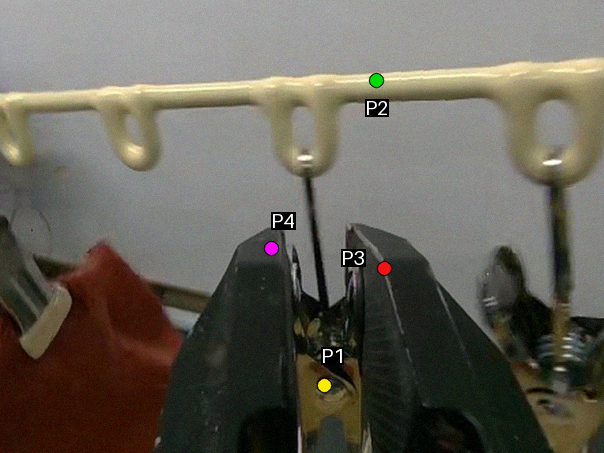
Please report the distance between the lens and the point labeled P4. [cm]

8.4 cm.

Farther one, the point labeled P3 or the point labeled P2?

The point labeled P2.

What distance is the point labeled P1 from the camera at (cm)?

10.8 cm.

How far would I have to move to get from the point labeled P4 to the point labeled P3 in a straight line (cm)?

1.8 cm.

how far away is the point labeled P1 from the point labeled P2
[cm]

6.6 cm.

